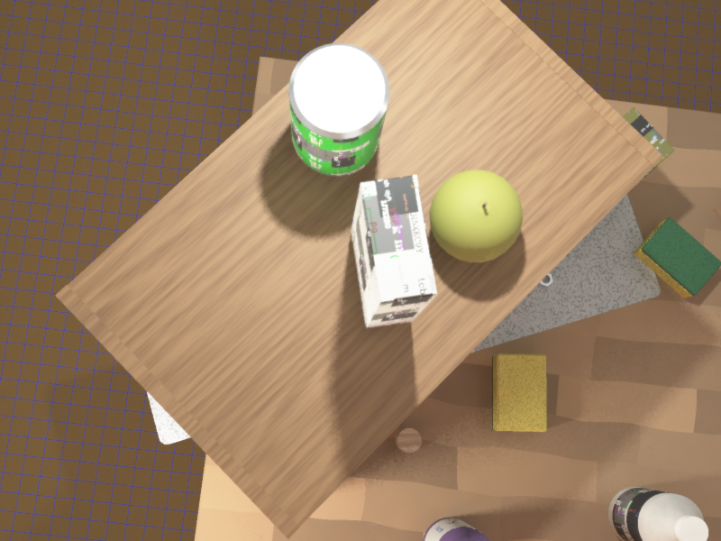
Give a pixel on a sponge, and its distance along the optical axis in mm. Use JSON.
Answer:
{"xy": [519, 392], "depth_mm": 1095}

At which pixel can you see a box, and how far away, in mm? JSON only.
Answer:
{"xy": [392, 252], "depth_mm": 603}

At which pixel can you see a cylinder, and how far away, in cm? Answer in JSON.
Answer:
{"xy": [408, 440], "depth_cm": 109.2}

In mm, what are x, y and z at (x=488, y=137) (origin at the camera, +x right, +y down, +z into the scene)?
(110, -114, 788)

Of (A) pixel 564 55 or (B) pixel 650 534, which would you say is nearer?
(B) pixel 650 534

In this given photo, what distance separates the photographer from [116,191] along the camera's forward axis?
1.848 metres

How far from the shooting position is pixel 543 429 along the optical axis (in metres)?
1.090

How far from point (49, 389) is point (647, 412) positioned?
115.1cm

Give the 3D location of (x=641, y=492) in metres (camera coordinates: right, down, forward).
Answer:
(0.322, 0.255, 1.059)

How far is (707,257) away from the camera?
1.135m

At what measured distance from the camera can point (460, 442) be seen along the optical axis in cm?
111.7

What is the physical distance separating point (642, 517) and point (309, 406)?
46.1cm

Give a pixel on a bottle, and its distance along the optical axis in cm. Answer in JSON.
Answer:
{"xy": [655, 517], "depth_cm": 98.4}

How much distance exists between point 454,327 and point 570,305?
43.3 cm

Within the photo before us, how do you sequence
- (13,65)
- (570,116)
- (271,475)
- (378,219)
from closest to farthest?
1. (378,219)
2. (271,475)
3. (570,116)
4. (13,65)

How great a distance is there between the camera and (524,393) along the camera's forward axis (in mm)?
1095

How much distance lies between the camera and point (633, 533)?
1032 millimetres

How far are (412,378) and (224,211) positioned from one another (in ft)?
0.679

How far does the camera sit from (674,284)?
114.4 centimetres

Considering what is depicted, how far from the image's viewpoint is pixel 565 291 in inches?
45.39

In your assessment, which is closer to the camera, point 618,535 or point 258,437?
point 258,437
